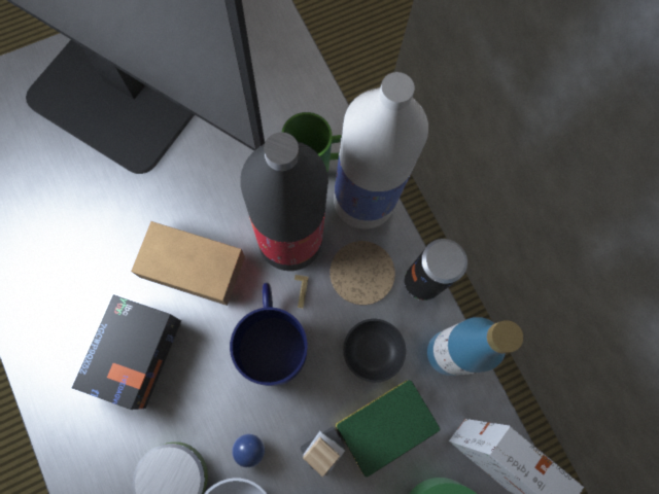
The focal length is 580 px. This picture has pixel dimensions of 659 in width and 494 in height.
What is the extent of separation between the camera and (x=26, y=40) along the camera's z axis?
1835 millimetres

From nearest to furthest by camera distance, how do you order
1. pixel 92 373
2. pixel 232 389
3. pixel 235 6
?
pixel 235 6
pixel 92 373
pixel 232 389

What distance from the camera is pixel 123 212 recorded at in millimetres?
806

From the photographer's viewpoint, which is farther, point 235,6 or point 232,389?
point 232,389

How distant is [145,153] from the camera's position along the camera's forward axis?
818 mm

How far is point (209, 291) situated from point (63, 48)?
437mm

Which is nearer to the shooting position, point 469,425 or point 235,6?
point 235,6

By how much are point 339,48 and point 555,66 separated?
106.9cm

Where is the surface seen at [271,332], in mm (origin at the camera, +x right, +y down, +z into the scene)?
(-77, 114, 769)

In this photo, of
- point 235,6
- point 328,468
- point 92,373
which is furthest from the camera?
point 92,373

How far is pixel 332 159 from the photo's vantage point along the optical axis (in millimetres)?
811

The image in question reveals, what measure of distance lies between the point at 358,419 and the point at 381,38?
1.471 metres

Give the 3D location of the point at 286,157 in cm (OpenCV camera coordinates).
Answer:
(-3.7, -7.7, 50.2)

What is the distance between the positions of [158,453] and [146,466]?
19 mm

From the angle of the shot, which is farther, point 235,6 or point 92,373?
point 92,373

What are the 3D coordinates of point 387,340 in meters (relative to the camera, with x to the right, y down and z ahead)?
(0.077, 0.124, 0.771)

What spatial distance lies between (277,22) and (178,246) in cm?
38.8

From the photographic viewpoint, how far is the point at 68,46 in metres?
0.854

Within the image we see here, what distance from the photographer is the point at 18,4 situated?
721mm

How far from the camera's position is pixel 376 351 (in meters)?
0.769

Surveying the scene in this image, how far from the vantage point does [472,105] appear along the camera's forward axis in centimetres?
122.6

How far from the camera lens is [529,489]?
1.907 feet

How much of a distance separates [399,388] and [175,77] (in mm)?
456
